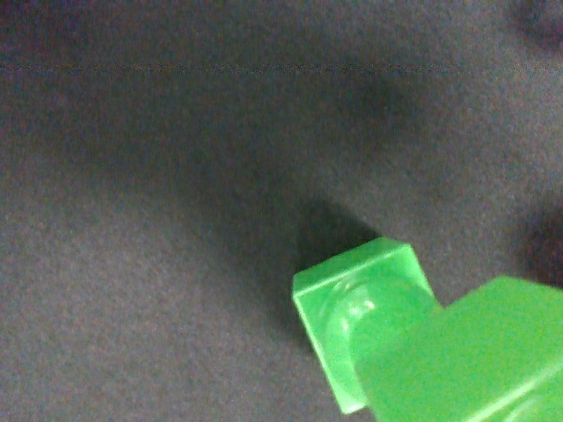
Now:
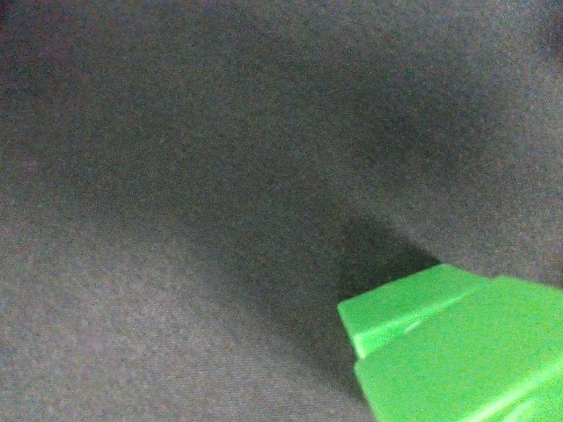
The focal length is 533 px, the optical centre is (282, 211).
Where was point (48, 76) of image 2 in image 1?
[82, 26]
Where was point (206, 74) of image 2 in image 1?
[218, 32]
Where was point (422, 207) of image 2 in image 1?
[397, 158]
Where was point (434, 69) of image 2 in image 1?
[414, 39]
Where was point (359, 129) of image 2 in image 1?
[347, 88]
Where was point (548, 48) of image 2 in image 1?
[513, 28]
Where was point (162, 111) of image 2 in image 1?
[178, 62]
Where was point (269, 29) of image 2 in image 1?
out of view
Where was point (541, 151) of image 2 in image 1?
[501, 116]
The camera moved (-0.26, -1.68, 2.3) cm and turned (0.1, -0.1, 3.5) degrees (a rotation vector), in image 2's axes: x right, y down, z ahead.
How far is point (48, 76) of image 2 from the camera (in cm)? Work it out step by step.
In image 1: (82, 26)
Lens distortion: small
With the camera's turn undone = (82, 26) rotated by (-0.1, 0.1, -3.5) degrees = (72, 40)
Disparity in y = 40 - 76 = -36 px
Pixels from centre = 40 - 211 = -171 px
Depth = (focal length · move down - pixels from centre · move ahead) / disparity = (533 · (-1.68) - (-171) · 2.3) / (-36) = (-895.44 - (-393.3)) / (-36) = -502.14 / (-36) = 13.9 cm
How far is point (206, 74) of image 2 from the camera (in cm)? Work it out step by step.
In image 1: (218, 32)
Lens distortion: small
With the camera's turn undone = (218, 32) rotated by (-0.1, 0.1, -3.5) degrees = (208, 37)
Disparity in y = 37 - 74 = -37 px
Pixels from centre = 37 - 211 = -174 px
Depth = (focal length · move down - pixels from centre · move ahead) / disparity = (533 · (-1.68) - (-174) · 2.3) / (-37) = (-895.44 - (-400.2)) / (-37) = -495.24 / (-37) = 13.4 cm
